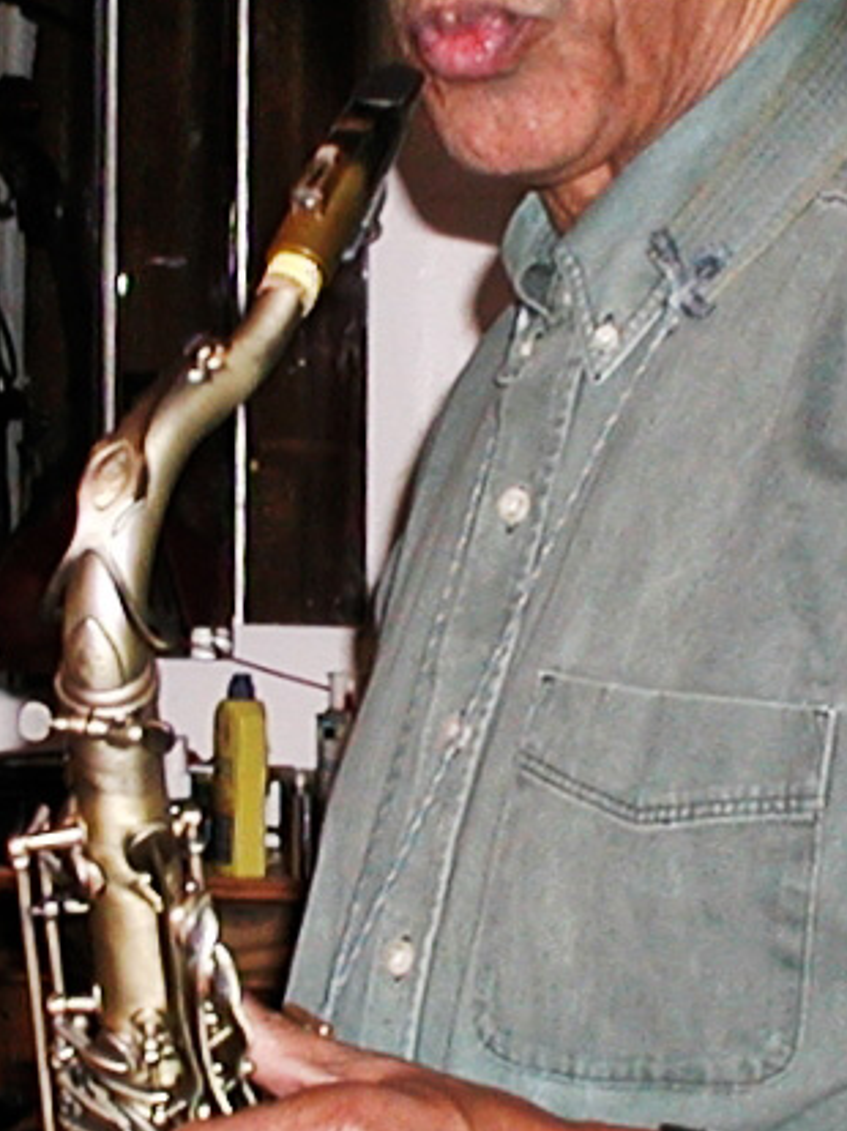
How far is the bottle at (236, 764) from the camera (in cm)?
277.1
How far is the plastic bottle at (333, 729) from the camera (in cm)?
282.9
